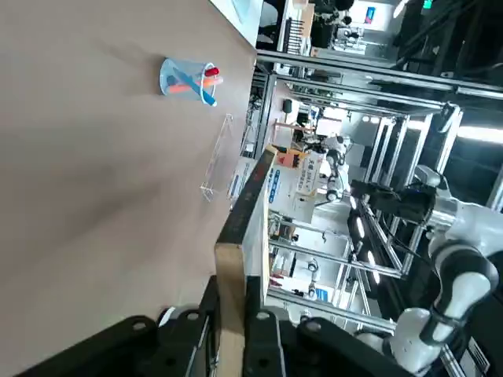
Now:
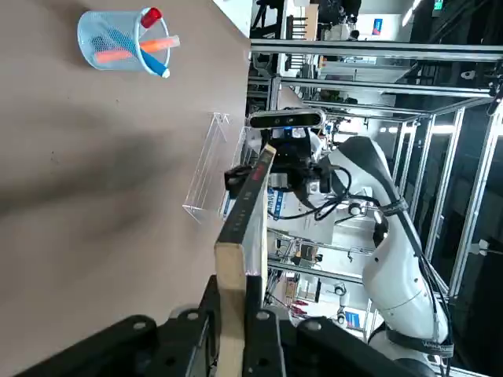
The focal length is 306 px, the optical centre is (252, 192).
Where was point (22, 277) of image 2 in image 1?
[122, 231]
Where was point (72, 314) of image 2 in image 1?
[139, 258]
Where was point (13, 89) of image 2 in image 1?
[131, 116]
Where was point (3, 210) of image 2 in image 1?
[119, 189]
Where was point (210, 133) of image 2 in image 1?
[222, 130]
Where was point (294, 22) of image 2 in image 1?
[291, 24]
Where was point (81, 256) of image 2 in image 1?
[146, 220]
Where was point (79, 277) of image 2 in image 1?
[144, 234]
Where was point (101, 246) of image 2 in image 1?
[156, 214]
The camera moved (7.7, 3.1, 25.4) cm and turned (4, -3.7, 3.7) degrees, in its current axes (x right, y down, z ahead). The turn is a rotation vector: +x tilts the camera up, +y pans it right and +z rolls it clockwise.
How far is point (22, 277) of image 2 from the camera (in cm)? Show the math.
Same point in image 1: (122, 231)
Lens distortion: small
With the camera's turn undone = (122, 231) rotated by (-4, 3.7, -3.7) degrees = (147, 259)
Disparity in x = 147 − 22 = 125 px
Pixels from centre = 147 − 252 = -105 px
Depth = (focal length × move right − pixels from centre × move ahead) ÷ disparity = (306 × 7.7 − (-105) × 25.4) ÷ 125 = (2356.2 − (-2667)) ÷ 125 = 5023.2 ÷ 125 = 40.2 cm
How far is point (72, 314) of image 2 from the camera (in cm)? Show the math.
Same point in image 1: (139, 258)
Lens distortion: small
With the camera's turn undone = (139, 258) rotated by (-4, 3.7, -3.7) degrees = (164, 286)
Disparity in x = 164 − 72 = 92 px
Pixels from centre = 164 − 252 = -88 px
Depth = (focal length × move right − pixels from centre × move ahead) ÷ disparity = (306 × 7.7 − (-88) × 25.4) ÷ 92 = (2356.2 − (-2235.2)) ÷ 92 = 4591.4 ÷ 92 = 49.9 cm
